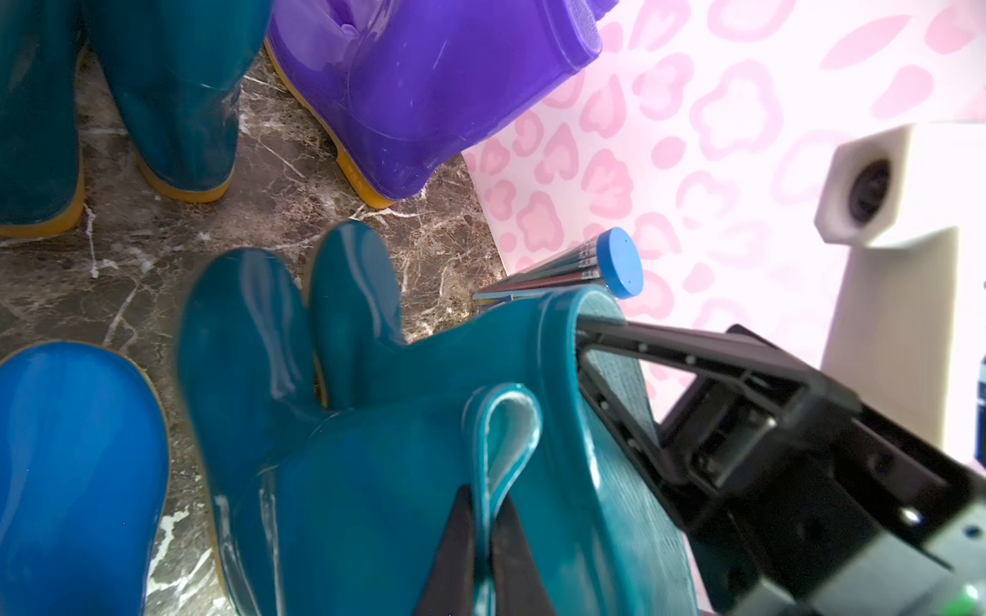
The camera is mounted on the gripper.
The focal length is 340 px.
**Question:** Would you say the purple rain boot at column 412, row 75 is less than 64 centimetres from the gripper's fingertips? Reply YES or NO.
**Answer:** YES.

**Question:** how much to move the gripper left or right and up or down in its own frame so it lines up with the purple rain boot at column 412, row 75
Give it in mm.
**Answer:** 57 millimetres to the left, then 119 millimetres up.

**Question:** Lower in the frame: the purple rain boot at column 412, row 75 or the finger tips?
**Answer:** The finger tips.

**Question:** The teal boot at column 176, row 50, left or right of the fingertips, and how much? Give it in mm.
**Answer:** 137 millimetres to the left.

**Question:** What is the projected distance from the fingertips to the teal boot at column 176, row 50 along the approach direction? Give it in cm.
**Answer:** About 12.5 centimetres.

